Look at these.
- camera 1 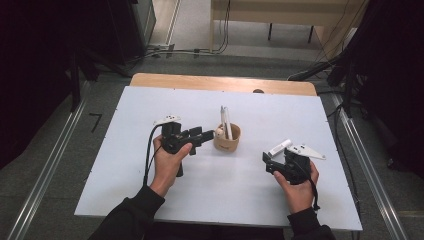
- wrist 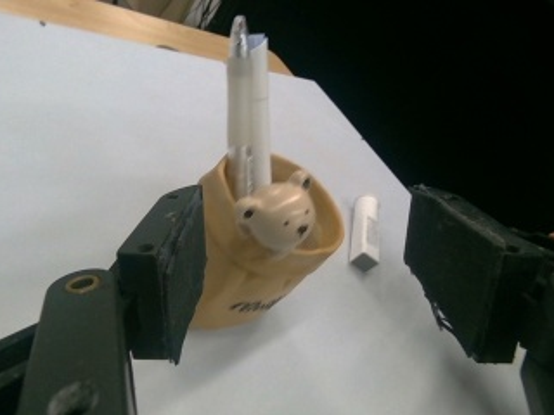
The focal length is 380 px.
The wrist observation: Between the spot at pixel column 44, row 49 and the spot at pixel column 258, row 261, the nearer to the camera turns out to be the spot at pixel column 258, row 261.
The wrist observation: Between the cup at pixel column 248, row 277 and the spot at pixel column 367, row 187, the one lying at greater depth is the spot at pixel column 367, row 187.
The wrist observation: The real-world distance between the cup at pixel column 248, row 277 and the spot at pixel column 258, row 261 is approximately 1 centimeter.
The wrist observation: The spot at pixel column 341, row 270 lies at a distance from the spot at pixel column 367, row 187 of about 17 centimeters.
